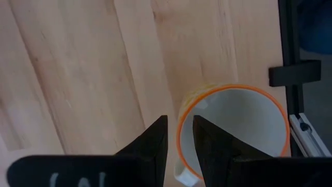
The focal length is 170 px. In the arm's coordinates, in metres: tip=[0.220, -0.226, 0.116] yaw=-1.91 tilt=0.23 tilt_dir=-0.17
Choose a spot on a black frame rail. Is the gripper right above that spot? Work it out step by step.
Black frame rail: pixel (290, 47)
Going straight down, the gripper lands at: (178, 98)
Gap right in the picture ~ 0.144 m
Gap up in the picture ~ 0.068 m
Picture right, in the arm's axes = (cos(yaw), sin(yaw)) = (cos(-1.91), sin(-1.91)) = (-0.333, -0.943)
Picture up, in the arm's axes = (-sin(yaw), cos(yaw)) = (0.943, -0.333)
Move = gap right * picture right + gap up * picture up = 0.144 * (-0.333, -0.943) + 0.068 * (0.943, -0.333) = (0.016, -0.158) m
New position = tip + move = (0.220, -0.226) + (0.016, -0.158) = (0.236, -0.384) m
Distance to move = sqrt(0.016**2 + (-0.158)**2) = 0.159 m
Lined up (within 0.02 m)? 0.159 >= 0.02, so no
